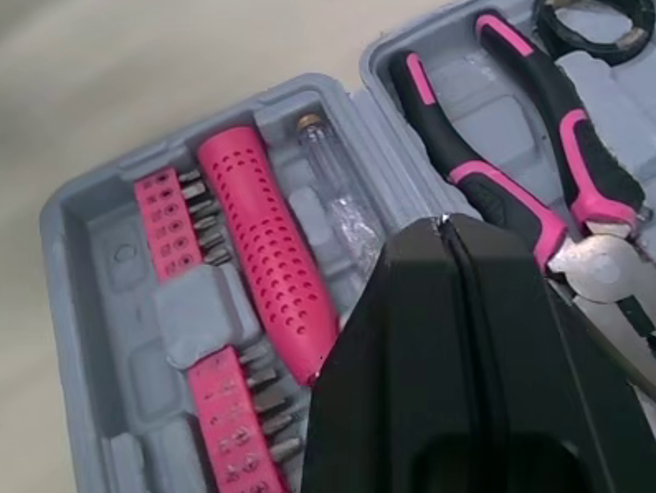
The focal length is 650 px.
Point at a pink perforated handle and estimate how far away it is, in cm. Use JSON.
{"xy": [296, 310], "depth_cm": 19.8}
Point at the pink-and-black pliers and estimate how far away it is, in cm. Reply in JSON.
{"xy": [623, 296], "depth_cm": 18.6}
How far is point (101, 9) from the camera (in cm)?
33.8
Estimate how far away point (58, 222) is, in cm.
23.1
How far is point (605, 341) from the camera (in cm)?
18.2
